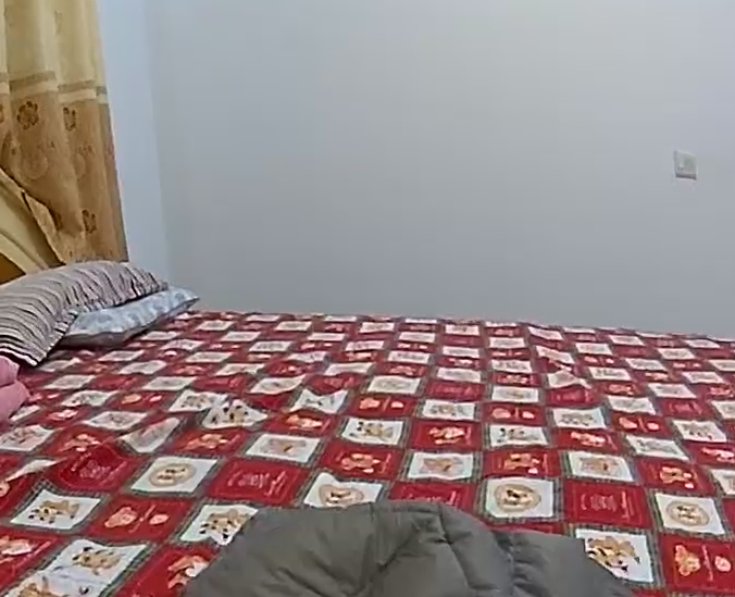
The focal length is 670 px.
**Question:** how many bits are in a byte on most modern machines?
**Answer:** eight bits

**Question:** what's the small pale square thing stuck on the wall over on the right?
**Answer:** it looks like a wall switch or socket plate.

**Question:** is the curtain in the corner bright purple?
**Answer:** no, it's yellow and golden brown

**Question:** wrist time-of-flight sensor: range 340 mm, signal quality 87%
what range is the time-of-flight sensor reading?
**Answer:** 340 mm

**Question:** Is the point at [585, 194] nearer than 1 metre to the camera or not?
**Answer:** no

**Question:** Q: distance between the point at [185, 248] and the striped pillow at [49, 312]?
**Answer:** around 1.34 metres

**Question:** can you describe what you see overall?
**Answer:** it's a bedroom with a bed covered in a red and white patchwork-style print, with a couple of pillows at the left. a dark grey padded item lies at the near edge, and there's a plain pale wall behind with a patterned curtain in the corner.

